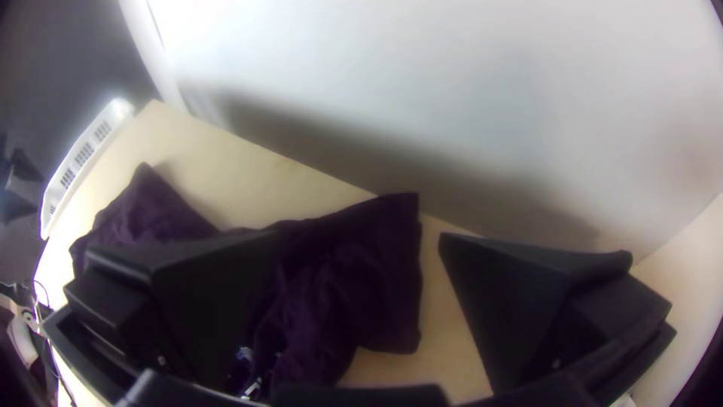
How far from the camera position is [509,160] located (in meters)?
0.420

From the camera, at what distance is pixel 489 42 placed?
29.1 cm

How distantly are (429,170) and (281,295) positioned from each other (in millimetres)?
422

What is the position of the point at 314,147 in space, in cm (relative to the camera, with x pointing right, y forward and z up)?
(-13.6, 72.7, 7.2)

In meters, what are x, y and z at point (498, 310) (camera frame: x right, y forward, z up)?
(0.041, 0.063, -0.042)

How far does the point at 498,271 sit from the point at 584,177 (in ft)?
1.514

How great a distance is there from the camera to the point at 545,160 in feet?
1.221

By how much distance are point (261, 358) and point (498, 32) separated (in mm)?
466

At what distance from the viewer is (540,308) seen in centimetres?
4.5

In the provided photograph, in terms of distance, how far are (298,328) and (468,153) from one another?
410 mm

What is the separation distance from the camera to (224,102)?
2.679ft

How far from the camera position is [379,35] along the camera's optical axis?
0.370 metres

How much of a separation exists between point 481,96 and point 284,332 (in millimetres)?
406

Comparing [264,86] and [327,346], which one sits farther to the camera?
[264,86]

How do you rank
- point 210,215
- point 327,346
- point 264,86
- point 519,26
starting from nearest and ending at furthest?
point 327,346 → point 519,26 → point 210,215 → point 264,86

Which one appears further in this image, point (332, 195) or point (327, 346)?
point (332, 195)

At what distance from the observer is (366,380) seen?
206 mm

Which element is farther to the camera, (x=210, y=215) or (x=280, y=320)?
(x=210, y=215)

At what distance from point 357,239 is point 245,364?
19.1cm

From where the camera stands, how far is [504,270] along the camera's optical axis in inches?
2.41

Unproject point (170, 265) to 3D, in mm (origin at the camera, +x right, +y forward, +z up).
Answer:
(-43, 44, -21)

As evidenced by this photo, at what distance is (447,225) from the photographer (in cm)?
31.4

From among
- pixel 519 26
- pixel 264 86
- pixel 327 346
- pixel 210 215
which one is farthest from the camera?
pixel 264 86
